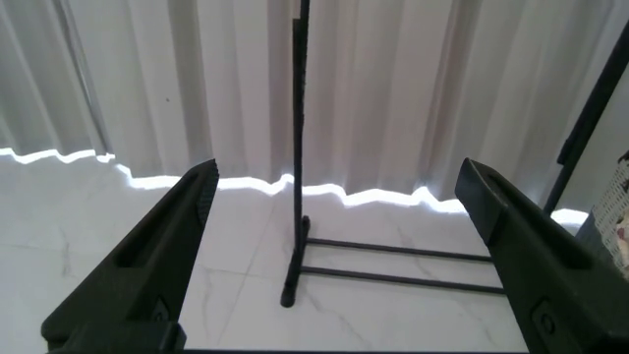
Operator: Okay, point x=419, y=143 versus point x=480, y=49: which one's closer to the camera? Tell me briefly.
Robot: Pretty sure it's point x=480, y=49.
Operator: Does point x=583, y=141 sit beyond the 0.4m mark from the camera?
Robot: yes
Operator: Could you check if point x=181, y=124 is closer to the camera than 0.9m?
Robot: no
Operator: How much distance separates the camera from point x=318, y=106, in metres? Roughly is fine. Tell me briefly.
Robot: It's roughly 1.3m from the lens.
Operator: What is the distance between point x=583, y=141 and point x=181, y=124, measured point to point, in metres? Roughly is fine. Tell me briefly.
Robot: Roughly 1.4m in a straight line.
